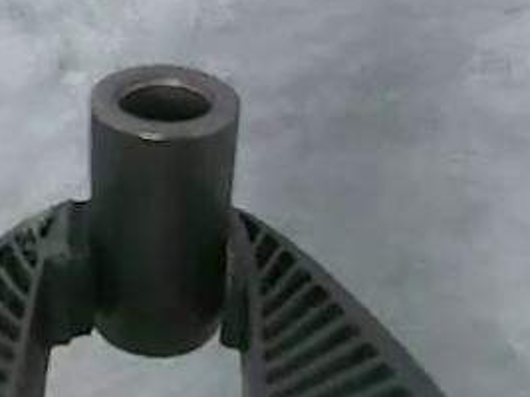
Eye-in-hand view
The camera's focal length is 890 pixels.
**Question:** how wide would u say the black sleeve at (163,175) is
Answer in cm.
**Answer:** 1.9 cm

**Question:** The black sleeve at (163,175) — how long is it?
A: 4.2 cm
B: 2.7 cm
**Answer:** A

